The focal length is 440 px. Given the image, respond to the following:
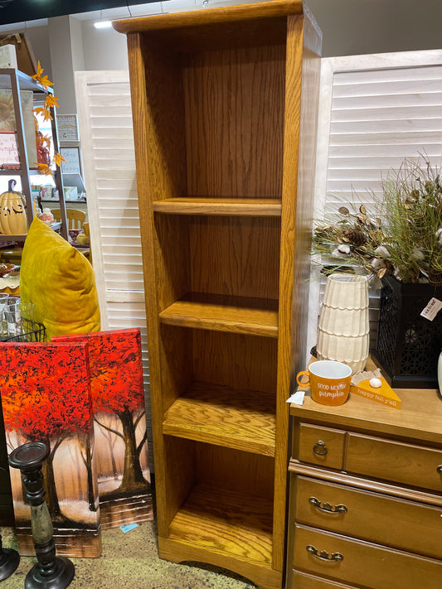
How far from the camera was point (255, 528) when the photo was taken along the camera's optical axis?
5.51 ft

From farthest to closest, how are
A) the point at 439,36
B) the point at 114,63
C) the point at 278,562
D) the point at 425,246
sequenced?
the point at 114,63 > the point at 439,36 > the point at 278,562 > the point at 425,246

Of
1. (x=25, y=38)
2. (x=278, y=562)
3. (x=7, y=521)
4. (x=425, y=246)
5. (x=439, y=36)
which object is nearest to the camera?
(x=425, y=246)

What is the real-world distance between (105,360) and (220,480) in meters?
0.76

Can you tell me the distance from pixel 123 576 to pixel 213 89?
178 cm

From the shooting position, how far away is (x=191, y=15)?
1126 millimetres

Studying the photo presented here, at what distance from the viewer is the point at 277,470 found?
4.62 feet

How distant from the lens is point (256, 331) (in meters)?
1.35

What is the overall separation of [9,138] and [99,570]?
8.26 ft

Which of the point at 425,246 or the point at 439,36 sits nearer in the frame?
the point at 425,246

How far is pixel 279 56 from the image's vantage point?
4.62 ft

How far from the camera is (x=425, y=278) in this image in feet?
4.25

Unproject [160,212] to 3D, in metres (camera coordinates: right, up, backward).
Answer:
(-0.19, 0.26, -1.38)

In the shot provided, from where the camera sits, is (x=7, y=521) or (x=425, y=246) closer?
(x=425, y=246)

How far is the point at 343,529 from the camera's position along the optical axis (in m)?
1.31

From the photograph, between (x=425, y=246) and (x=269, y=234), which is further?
(x=269, y=234)

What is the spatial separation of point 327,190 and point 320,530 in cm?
113

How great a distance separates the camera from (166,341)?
154cm

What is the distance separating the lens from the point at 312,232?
158 centimetres

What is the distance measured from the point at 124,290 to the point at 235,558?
112 cm

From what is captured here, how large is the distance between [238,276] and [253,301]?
0.12 metres

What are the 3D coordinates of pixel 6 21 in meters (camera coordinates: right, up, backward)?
(-1.73, 2.20, -3.53)

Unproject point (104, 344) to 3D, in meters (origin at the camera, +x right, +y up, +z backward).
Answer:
(-0.44, -0.19, -1.65)
